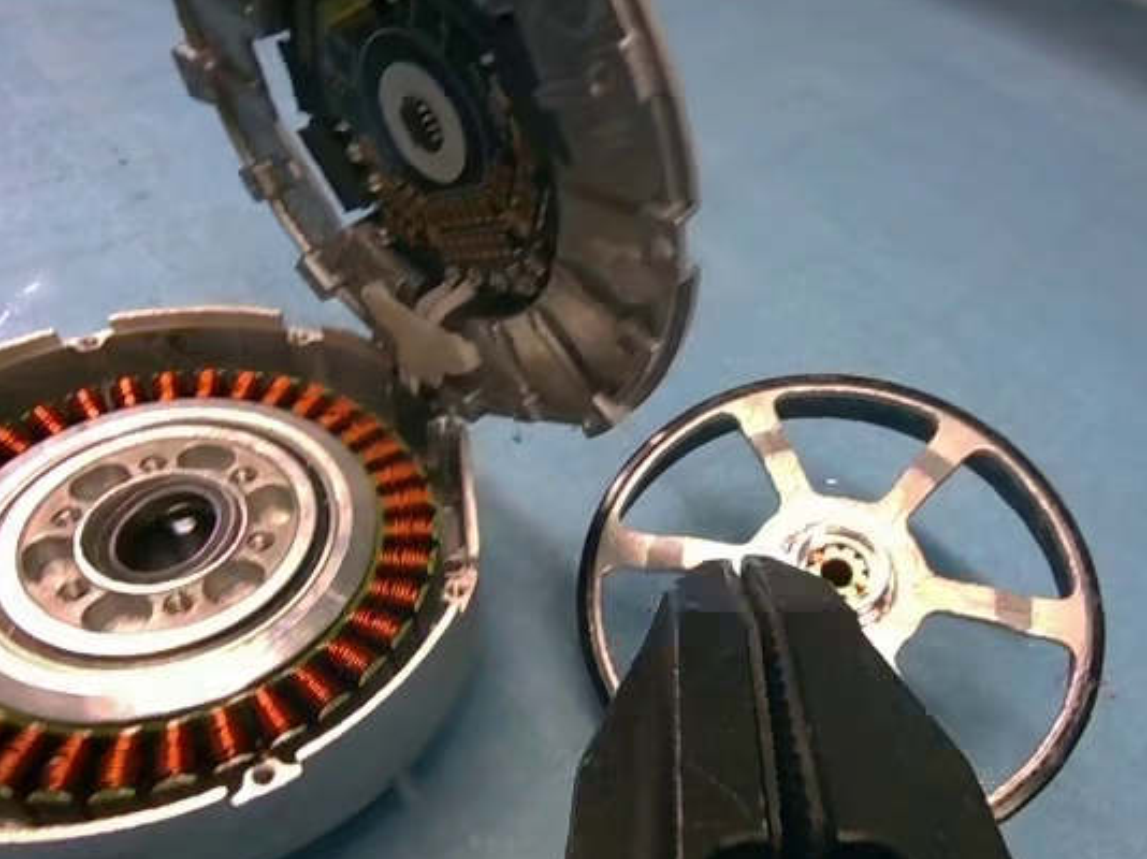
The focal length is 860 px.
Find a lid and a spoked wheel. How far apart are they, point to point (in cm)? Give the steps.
Lid: at (475, 172), depth ≈ 11.4 cm
Spoked wheel: at (858, 544), depth ≈ 14.0 cm
Offset in the image plane ≈ 7.8 cm
Depth offset = 14.0 − 11.4 = 2.6 cm
Distance = √(offset in the image plane² + depth offset²) = √(7.8² + 2.6²) = 8.2 cm
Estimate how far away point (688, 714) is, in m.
0.07
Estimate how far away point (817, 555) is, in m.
0.14
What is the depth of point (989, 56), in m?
0.35
